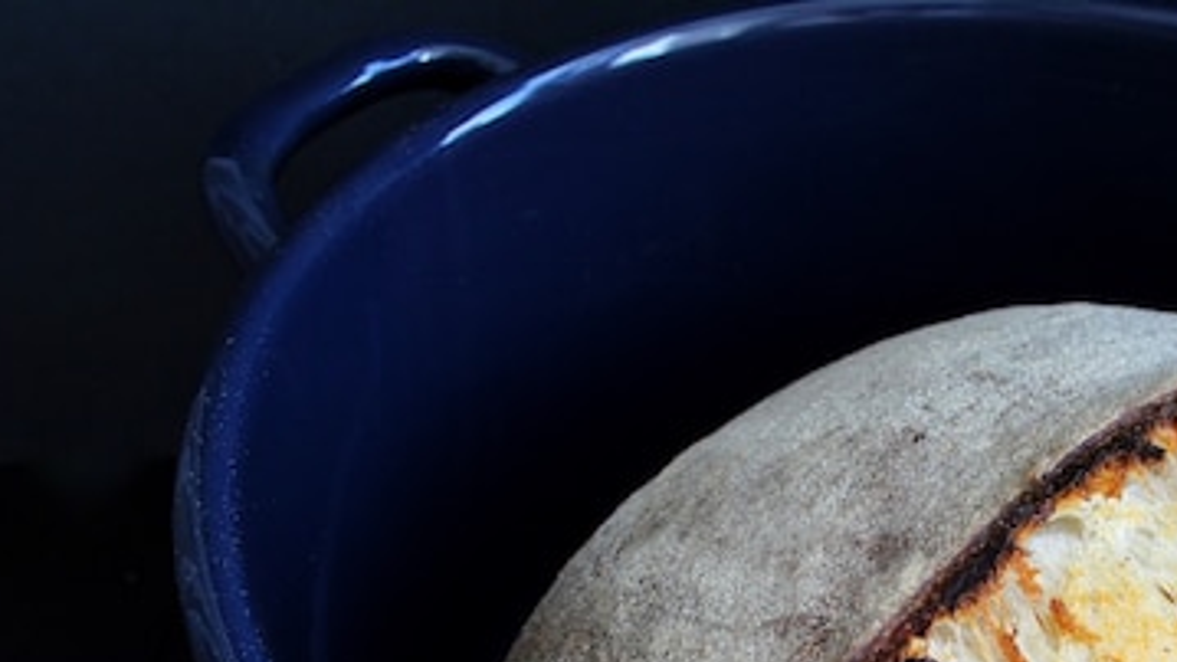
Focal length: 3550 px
How much distance separates the camera from the spot at (798, 211)? Tell me briefly.
=> From where the picture was taken, the spot at (798, 211) is about 722 mm away.
How much distance separates the camera from the spot at (683, 276)? Tell me briefly.
=> From where the picture was taken, the spot at (683, 276) is about 719 mm away.
How much distance separates the camera from the pot handle at (319, 109)? Tell me briefly.
=> From where the picture was taken, the pot handle at (319, 109) is about 669 mm away.
